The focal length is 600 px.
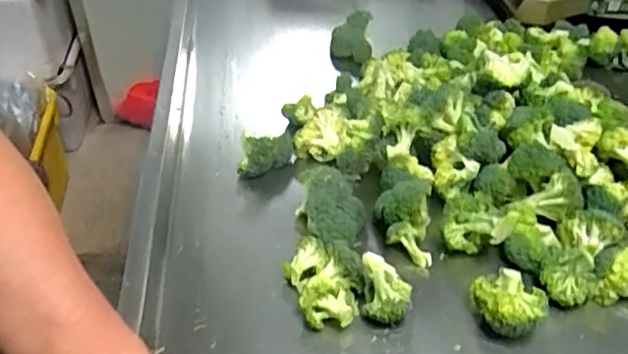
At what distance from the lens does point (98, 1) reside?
5.570 ft

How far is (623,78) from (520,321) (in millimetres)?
549

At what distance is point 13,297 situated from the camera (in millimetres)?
340

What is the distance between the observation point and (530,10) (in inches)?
36.86

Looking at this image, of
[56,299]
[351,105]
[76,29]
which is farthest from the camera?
[76,29]

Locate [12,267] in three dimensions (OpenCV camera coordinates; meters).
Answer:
(-0.172, 0.052, 0.345)

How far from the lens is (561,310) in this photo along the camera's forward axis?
538mm

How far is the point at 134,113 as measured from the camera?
1936 mm

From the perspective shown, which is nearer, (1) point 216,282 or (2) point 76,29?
(1) point 216,282

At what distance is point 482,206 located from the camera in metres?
0.58

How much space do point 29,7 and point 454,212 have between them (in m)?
1.34

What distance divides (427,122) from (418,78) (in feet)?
0.42

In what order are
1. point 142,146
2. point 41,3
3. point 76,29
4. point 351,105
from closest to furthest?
point 351,105, point 41,3, point 76,29, point 142,146

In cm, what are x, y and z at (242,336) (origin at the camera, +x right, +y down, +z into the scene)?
(-6.3, 14.0, 52.7)

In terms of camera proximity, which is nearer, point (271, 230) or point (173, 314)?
point (173, 314)

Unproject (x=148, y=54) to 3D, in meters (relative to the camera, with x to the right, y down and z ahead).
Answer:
(-0.482, -0.358, 1.755)

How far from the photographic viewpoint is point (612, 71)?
0.86 m

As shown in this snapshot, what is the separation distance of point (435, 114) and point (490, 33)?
0.856 feet

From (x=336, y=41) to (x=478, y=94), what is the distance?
0.839 ft

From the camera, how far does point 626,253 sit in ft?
1.72

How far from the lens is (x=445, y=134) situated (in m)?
0.65

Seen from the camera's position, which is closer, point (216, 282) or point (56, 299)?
point (56, 299)

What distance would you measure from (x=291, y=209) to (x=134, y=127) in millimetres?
1481
